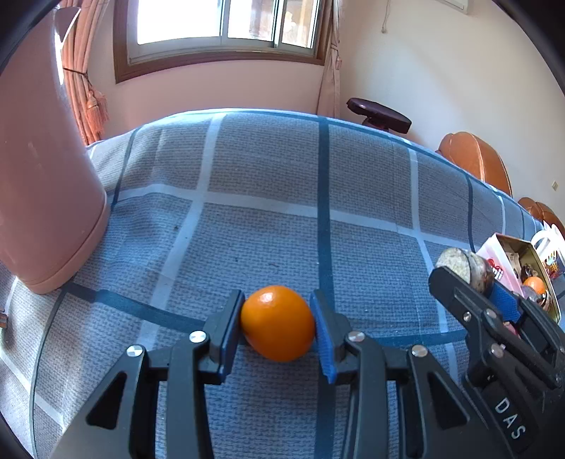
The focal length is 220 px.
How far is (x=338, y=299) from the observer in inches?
5.38

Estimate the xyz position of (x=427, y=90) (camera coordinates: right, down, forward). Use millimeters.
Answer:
(1503, -1503, 1348)

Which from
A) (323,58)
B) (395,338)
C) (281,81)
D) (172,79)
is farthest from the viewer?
(323,58)

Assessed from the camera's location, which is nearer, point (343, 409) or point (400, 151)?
point (343, 409)

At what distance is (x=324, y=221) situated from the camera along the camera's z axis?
17.2 centimetres

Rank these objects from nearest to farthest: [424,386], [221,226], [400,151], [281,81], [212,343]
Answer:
[424,386] → [212,343] → [221,226] → [400,151] → [281,81]

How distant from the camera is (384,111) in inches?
55.83

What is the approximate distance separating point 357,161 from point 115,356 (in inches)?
9.61

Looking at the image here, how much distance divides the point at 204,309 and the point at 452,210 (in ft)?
0.904

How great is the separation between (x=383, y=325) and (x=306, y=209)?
10.8 centimetres

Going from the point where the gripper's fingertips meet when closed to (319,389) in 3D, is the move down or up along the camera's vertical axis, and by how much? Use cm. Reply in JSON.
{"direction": "down", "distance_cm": 4.8}

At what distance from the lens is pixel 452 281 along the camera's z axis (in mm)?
86

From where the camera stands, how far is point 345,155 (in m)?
0.187

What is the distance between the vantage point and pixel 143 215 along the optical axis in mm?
158

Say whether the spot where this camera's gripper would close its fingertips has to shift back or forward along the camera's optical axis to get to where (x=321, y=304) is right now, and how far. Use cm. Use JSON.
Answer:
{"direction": "back", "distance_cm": 2.8}

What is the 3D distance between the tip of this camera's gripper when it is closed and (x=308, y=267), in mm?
35

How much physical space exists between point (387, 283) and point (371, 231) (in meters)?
0.049

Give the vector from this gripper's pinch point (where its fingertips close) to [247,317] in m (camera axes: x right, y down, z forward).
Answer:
(-0.013, 0.001, -0.034)

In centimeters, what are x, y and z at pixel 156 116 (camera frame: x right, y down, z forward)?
(-54.0, -56.5, 74.2)

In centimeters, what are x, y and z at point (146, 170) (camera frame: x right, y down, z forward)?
(-12.7, -7.0, 17.6)

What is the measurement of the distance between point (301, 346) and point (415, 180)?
7.99 inches

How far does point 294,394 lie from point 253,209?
13.5cm

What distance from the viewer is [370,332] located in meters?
0.122

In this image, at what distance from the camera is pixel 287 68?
4.043 ft

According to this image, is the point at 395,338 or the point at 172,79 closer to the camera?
the point at 395,338

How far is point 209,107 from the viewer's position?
96.5cm

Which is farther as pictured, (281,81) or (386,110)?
(386,110)
